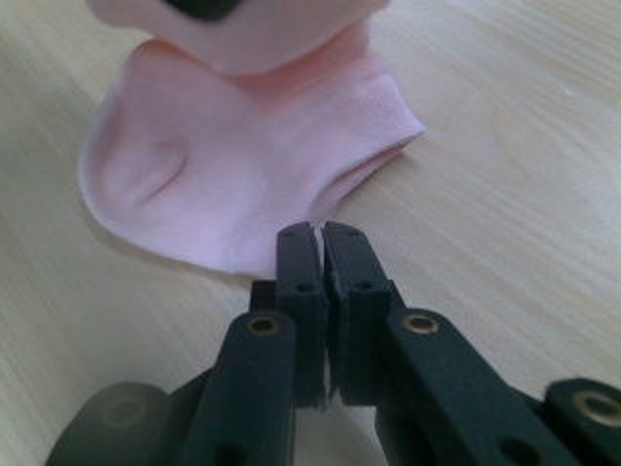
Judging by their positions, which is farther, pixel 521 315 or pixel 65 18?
pixel 65 18

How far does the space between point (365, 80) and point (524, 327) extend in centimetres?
8.6

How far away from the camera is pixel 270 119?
0.135m

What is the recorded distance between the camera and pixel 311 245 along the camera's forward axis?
0.081 m

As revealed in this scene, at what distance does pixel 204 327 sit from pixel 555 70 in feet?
0.502

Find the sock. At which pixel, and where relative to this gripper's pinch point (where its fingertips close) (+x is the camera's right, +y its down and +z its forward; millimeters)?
[239, 166], offset (-21, -28, 8)

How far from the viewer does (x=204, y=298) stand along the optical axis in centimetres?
11.1

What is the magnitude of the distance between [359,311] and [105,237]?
0.278 feet

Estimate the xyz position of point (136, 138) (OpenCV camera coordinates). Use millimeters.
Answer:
(-52, -28, 122)

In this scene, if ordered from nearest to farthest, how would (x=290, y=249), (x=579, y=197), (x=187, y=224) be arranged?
(x=290, y=249), (x=187, y=224), (x=579, y=197)

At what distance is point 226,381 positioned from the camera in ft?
0.164

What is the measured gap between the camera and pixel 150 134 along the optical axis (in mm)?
123

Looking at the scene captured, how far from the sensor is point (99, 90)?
0.148 m

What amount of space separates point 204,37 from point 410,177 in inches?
2.84

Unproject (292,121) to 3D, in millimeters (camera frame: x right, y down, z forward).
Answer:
(-6, -35, 132)

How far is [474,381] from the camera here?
0.170ft

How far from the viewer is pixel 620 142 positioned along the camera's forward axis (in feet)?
0.472

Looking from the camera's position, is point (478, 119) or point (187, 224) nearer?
point (187, 224)
